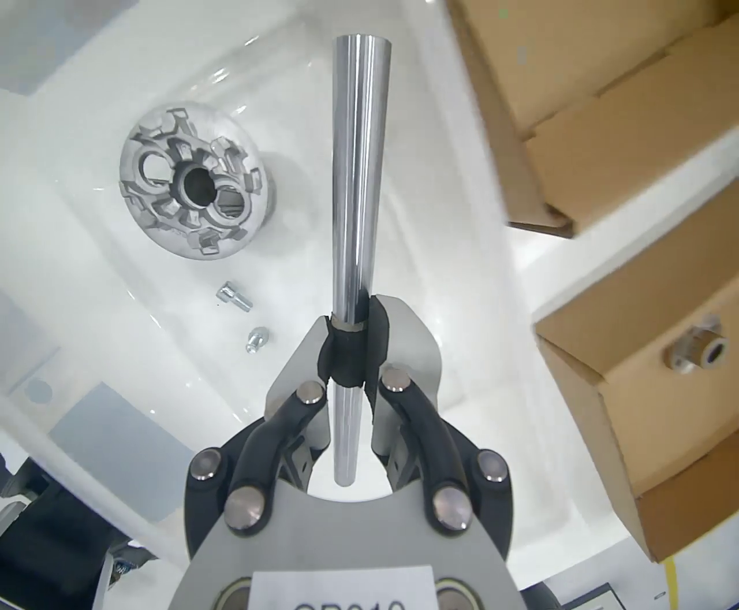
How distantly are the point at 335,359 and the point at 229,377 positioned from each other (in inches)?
5.33

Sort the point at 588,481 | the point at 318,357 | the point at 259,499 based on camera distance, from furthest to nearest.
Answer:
the point at 588,481
the point at 318,357
the point at 259,499

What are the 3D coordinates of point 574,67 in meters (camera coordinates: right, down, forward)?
(0.131, -0.144, 0.156)

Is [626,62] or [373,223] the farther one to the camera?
[626,62]

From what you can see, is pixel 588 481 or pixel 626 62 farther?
pixel 588 481

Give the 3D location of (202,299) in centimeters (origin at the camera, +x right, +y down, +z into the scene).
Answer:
(-11.1, -0.1, 19.2)

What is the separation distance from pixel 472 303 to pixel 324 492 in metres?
0.223

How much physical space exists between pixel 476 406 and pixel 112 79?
33.8 centimetres

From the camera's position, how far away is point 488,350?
0.224 meters

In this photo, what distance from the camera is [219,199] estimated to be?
12.8 centimetres

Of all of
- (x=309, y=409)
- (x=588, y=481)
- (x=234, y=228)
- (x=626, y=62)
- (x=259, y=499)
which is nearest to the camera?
(x=259, y=499)

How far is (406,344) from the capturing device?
3.83 inches

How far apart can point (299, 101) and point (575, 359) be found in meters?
0.226

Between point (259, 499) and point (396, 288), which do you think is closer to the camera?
point (259, 499)

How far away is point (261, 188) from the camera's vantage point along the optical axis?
5.10 inches

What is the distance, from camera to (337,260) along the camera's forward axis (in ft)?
0.346

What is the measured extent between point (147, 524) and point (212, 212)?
0.337 meters

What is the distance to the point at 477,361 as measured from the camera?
0.226m

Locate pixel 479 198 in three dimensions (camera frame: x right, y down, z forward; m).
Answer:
(0.077, -0.068, 0.181)

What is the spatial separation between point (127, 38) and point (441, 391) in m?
0.310

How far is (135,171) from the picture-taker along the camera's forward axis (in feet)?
0.382

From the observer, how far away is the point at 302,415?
0.257 feet

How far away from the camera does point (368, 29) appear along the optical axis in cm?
14.2
